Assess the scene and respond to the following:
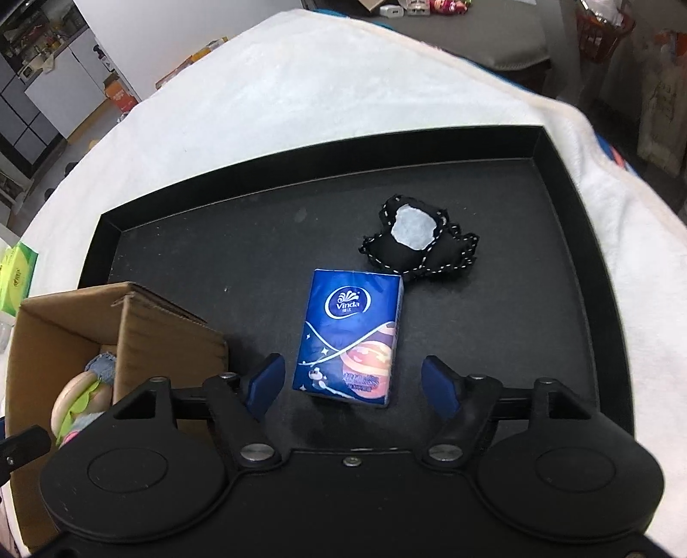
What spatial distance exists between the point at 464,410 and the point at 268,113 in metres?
0.351

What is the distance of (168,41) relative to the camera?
0.926 m

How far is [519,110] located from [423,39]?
10.51 inches

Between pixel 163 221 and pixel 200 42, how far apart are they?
4.481 feet

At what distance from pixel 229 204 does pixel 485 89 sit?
0.878ft

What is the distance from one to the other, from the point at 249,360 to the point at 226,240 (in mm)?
100

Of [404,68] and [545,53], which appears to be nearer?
[404,68]

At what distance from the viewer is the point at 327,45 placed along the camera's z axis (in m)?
0.357

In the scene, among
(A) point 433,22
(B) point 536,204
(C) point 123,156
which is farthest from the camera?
(A) point 433,22

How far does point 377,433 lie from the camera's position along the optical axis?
0.166m

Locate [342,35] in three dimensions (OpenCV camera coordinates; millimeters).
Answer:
(-12, -354, 360)

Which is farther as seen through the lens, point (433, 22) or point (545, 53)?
point (433, 22)

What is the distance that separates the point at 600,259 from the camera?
5.73 inches

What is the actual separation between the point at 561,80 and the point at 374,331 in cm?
54.7

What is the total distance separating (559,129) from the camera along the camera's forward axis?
20.6cm

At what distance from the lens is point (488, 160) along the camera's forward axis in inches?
8.64

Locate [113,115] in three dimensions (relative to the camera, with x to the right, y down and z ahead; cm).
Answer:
(-165.0, -115.5, 153.2)

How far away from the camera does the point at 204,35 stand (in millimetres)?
1006

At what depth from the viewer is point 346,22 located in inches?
14.79

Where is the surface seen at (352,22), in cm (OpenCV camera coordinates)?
(0.2, -39.6, 37.1)

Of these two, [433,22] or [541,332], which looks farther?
[433,22]

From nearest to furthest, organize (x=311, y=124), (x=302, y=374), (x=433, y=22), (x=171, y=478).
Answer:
1. (x=171, y=478)
2. (x=302, y=374)
3. (x=311, y=124)
4. (x=433, y=22)

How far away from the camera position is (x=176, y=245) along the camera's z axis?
252 millimetres
